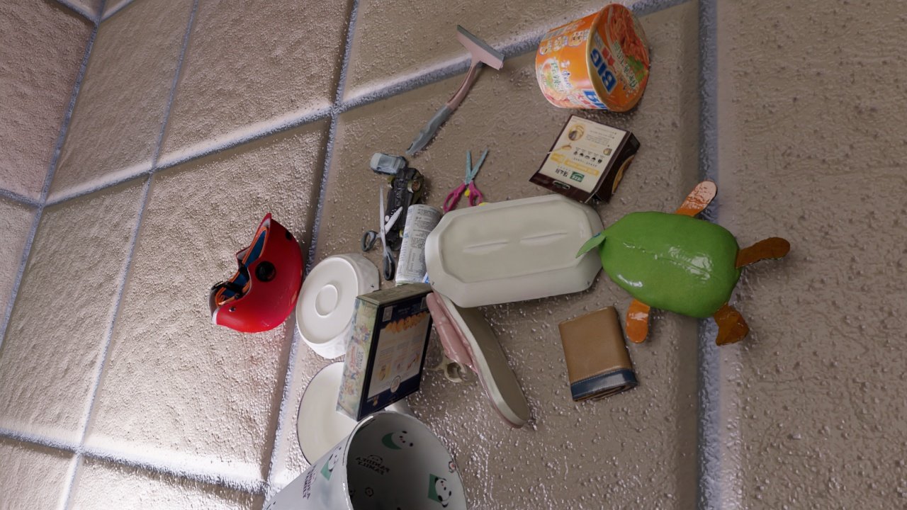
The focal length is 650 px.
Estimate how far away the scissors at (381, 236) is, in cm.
117.7
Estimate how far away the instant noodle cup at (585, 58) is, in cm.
96.9
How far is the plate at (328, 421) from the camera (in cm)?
113.7
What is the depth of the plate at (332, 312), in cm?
123.1
